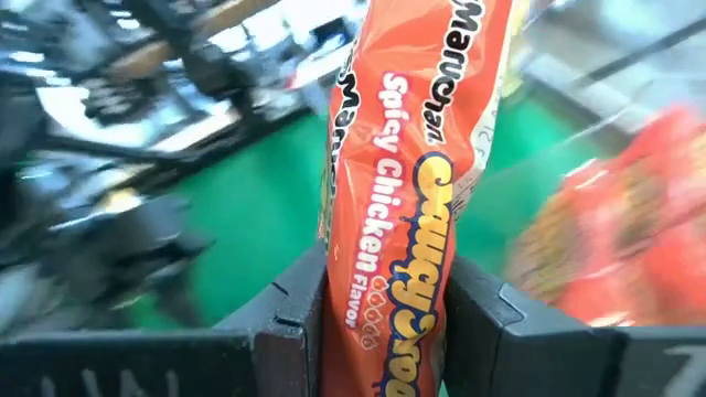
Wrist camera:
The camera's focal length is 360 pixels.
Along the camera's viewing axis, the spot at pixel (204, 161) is 63.0 cm out.
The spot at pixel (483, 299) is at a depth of 7.0 cm.
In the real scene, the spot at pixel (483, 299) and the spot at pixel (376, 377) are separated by 2.6 cm, point to point.
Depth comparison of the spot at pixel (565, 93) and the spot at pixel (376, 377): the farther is the spot at pixel (565, 93).
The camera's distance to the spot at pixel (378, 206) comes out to 7.0 cm.
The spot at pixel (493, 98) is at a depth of 7.7 cm.
